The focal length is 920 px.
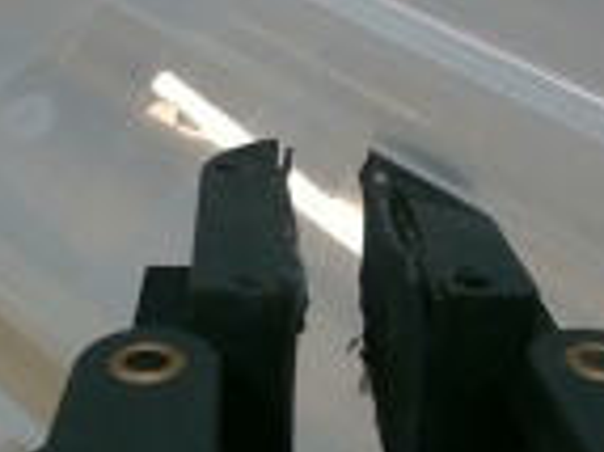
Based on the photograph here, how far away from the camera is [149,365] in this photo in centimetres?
7.7

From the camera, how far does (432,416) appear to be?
85 millimetres

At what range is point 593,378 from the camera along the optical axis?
0.077 metres

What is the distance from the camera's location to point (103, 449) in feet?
0.214

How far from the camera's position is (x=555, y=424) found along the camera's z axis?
0.073m
